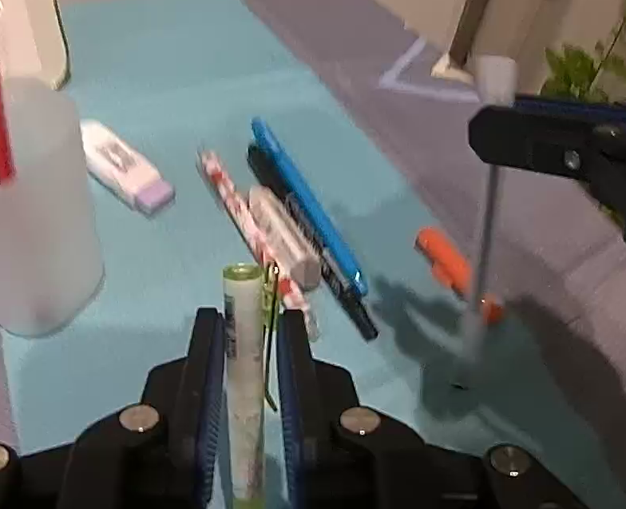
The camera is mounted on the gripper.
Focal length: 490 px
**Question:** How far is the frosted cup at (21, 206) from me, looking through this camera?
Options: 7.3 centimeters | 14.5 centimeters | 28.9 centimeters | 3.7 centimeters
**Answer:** 14.5 centimeters

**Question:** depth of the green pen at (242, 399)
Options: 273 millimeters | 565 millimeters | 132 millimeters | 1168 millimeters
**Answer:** 132 millimeters

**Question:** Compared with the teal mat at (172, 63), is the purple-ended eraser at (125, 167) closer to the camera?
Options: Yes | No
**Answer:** Yes

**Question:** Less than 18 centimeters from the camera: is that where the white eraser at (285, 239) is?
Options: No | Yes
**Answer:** No

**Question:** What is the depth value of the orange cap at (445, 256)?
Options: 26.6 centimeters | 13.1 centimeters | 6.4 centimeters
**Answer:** 26.6 centimeters

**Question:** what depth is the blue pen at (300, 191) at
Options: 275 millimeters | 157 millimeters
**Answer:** 275 millimeters

